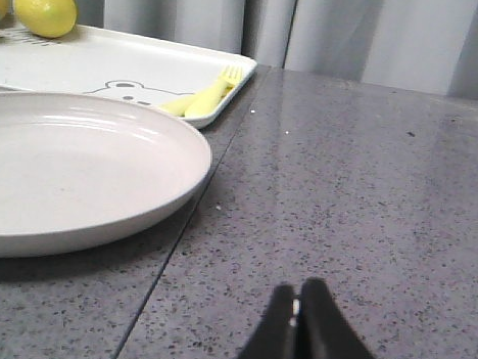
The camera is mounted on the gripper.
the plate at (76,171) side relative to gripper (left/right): Left
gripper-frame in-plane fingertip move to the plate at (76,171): Left 14.3 centimetres, then down 3.5 centimetres
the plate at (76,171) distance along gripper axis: 20.9 centimetres
